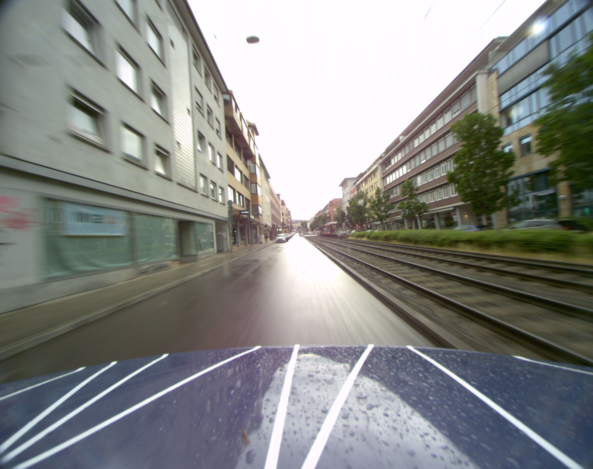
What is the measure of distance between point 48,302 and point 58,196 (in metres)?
2.65

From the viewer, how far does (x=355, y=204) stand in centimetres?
5809

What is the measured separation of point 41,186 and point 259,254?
1339cm

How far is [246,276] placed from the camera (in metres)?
9.01

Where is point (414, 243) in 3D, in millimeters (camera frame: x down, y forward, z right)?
(670, 16480, 8885)

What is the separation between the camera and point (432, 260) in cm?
957

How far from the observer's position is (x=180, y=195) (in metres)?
11.4

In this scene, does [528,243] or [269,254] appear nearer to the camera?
[528,243]

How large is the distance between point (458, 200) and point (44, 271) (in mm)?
34969

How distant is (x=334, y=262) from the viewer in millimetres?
11179

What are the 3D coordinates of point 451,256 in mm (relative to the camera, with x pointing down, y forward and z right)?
(1047, 10574, 7497)

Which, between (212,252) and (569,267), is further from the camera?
(212,252)

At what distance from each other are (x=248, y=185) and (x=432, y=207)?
26.6 meters

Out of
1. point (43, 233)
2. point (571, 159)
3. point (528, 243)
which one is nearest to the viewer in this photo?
point (43, 233)

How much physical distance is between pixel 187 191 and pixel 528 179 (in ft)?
91.6

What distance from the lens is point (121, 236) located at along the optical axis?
7.66 meters

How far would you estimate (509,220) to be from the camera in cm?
2108

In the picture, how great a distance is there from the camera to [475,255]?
990 centimetres

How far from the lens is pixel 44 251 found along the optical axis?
539 cm

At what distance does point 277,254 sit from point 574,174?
59.2 ft

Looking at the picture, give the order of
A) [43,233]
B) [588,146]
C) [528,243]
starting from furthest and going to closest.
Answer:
[588,146] > [528,243] > [43,233]

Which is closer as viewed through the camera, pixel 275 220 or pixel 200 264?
pixel 200 264

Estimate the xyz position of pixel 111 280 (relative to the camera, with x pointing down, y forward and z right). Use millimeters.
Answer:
(1472, 7117, -5986)
